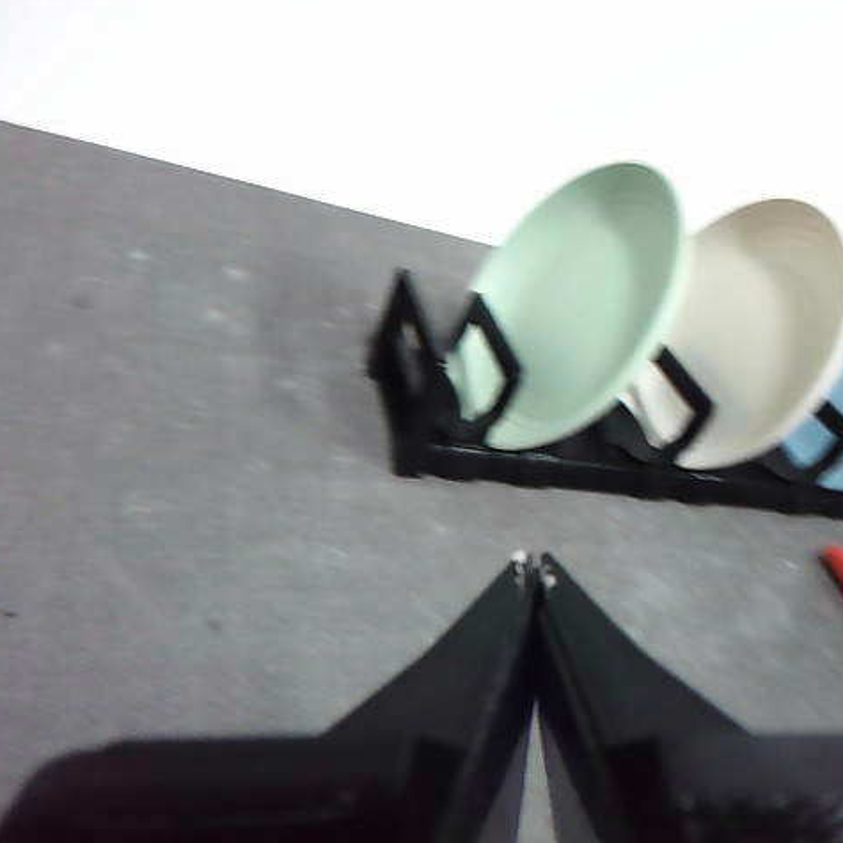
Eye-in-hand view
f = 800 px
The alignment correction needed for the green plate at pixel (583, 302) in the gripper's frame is 3.3cm right and 4.4cm down.
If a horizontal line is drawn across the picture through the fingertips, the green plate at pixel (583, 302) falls above it.
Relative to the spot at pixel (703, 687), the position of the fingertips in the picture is higher.
